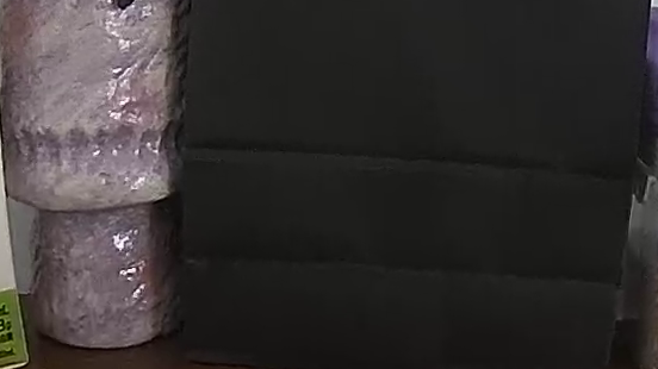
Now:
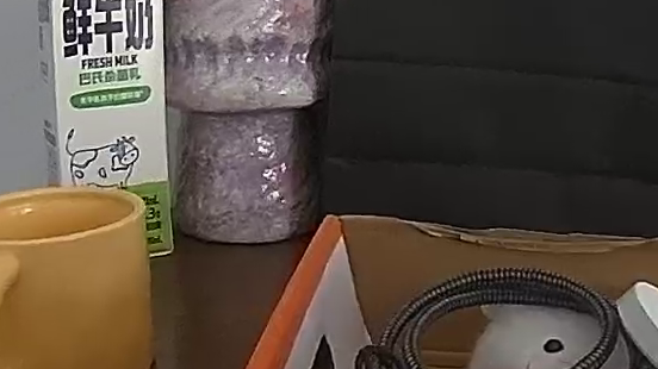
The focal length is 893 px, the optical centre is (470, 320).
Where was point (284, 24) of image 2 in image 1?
[131, 111]
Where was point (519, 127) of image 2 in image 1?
[395, 221]
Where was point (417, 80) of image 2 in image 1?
[280, 170]
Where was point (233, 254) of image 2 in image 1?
[94, 358]
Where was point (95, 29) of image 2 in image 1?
out of view
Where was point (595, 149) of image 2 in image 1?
[481, 243]
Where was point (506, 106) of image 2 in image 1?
[379, 197]
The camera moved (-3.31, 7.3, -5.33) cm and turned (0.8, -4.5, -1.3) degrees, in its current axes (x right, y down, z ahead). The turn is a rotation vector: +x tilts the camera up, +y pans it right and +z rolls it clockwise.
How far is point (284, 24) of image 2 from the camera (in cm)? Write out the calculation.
Match in image 1: (131, 111)
Lens distortion: too large to triangulate
Depth ≈ 53.9 cm
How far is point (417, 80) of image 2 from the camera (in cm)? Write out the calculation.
Match in image 1: (280, 170)
Lens distortion: too large to triangulate
Depth ≈ 55.3 cm
